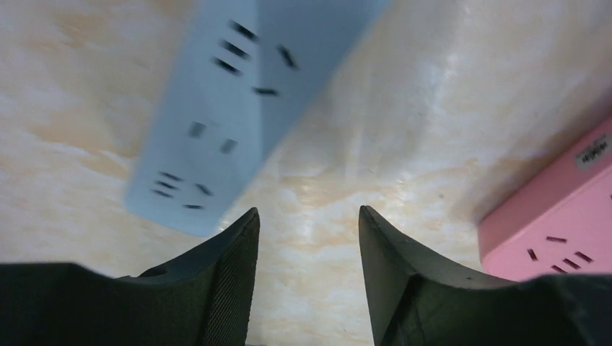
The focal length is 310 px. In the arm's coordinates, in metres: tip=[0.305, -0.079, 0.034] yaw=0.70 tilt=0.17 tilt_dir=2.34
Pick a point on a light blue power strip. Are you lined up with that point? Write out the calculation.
Light blue power strip: at (238, 101)
Spot straight below the gripper: (311, 181)
Gap right in the picture ≈ -0.024 m
Gap up in the picture ≈ 0.061 m
Picture right, in the arm's axes = (cos(yaw), sin(yaw)) = (cos(0.70), sin(0.70)) = (0.765, 0.644)
Picture up, in the arm's axes = (-sin(yaw), cos(yaw)) = (-0.644, 0.765)
Move = gap right × picture right + gap up × picture up = -0.024 × (0.765, 0.644) + 0.061 × (-0.644, 0.765) = (-0.058, 0.031) m
Goal = tip + move = (0.305, -0.079) + (-0.058, 0.031) = (0.247, -0.048) m
Distance to move = √((-0.058)² + 0.031²) = 0.066 m
Lined up (within 0.02 m)? 0.066 ≥ 0.02, so no
